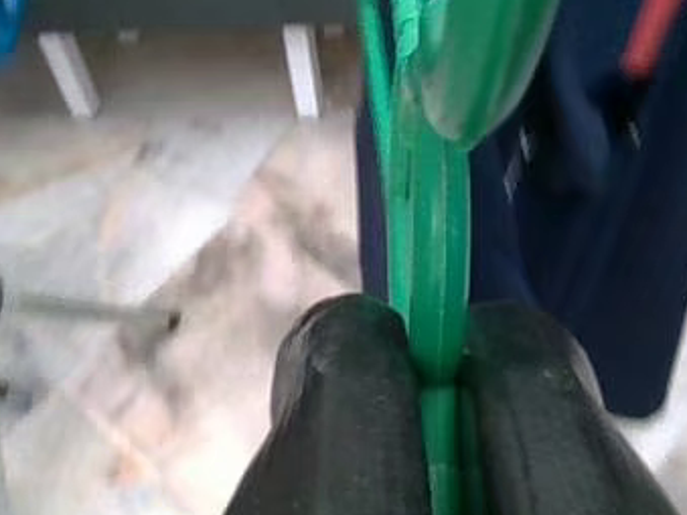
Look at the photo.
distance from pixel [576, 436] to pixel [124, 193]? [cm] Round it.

Around 123 cm, point to point.

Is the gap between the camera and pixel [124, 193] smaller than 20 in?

no

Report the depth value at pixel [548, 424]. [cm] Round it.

Estimated at 7 cm.

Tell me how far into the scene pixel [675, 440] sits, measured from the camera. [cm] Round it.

I'd estimate 86 cm.

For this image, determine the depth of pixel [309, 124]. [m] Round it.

About 1.30 m.

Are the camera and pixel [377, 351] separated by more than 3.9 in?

no

